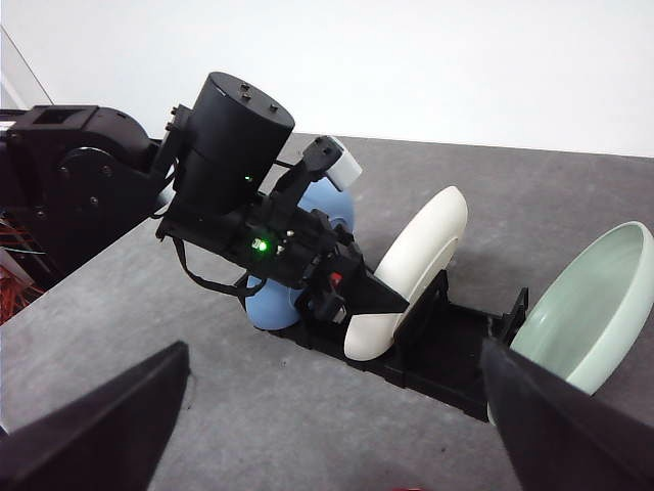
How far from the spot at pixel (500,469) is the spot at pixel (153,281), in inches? Estimated: 23.6 inches.
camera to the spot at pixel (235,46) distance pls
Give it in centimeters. I'd estimate 103.4 centimeters.
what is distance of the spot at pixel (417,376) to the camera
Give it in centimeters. About 46.7 centimeters from the camera.
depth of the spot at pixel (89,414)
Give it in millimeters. The spot at pixel (89,414) sits about 84 millimeters away.
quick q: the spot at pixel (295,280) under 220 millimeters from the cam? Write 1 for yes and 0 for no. 0
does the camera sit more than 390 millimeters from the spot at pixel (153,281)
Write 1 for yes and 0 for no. 1
